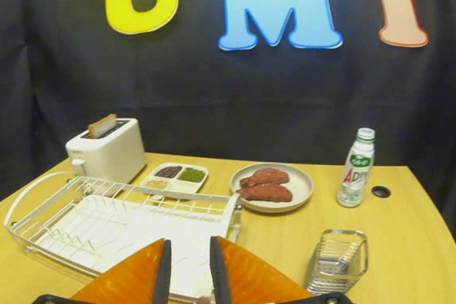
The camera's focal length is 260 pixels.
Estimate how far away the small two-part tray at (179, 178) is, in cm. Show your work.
Actual size ≈ 17.3 cm
Edges: (143, 178), (207, 177)
Size in the image = √((207 - 143)² + (178 - 177)²) = 64 px
Depth = focal length · actual size / size in the image = 260 · 17.3 / 64 = 70.3 cm
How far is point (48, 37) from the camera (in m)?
0.840
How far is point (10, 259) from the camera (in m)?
0.378
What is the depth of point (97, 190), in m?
0.593
